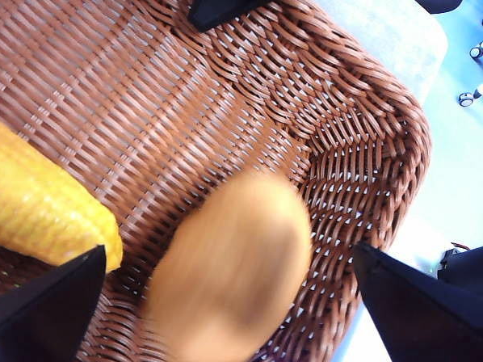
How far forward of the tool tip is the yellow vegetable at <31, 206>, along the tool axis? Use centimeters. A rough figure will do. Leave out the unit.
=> 6
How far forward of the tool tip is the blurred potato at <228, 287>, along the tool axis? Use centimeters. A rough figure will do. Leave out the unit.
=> 6
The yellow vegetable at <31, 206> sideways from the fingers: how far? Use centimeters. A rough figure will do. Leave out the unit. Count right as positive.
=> -10
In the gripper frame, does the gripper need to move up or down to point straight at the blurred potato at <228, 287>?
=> down
